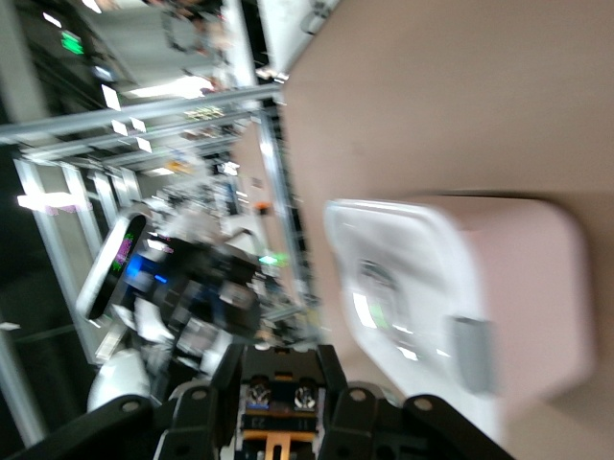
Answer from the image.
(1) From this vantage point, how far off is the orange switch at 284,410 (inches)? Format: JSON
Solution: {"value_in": 4.7}
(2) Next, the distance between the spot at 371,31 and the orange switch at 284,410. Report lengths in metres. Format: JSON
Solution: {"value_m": 0.643}
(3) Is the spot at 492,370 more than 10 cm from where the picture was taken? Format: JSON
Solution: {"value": true}
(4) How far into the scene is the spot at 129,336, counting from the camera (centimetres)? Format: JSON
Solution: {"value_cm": 35.8}
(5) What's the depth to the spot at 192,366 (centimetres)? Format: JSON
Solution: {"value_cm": 30.6}
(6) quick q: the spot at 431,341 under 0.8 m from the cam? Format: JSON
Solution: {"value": true}
